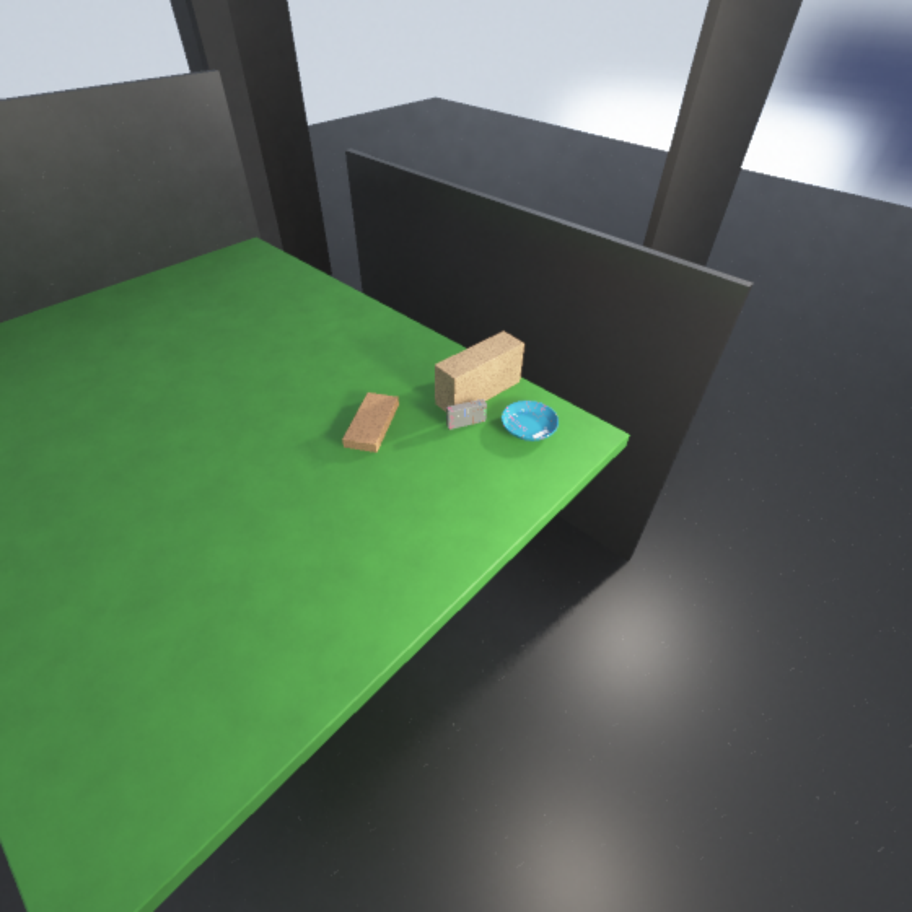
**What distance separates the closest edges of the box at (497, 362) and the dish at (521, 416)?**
Approximately 2.0 inches

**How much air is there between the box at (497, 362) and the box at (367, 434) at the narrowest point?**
Approximately 2.5 inches

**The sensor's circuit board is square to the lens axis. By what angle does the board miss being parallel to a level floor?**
Approximately 45°

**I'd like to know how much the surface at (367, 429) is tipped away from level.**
Approximately 0°

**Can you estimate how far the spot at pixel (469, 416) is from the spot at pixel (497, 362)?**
Approximately 4.2 inches

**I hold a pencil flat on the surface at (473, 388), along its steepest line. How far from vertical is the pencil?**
Approximately 0°

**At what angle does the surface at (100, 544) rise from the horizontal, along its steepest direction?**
Approximately 0°

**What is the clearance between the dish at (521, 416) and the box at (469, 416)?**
Approximately 1.1 inches

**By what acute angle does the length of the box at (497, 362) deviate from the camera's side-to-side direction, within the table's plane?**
Approximately 41°

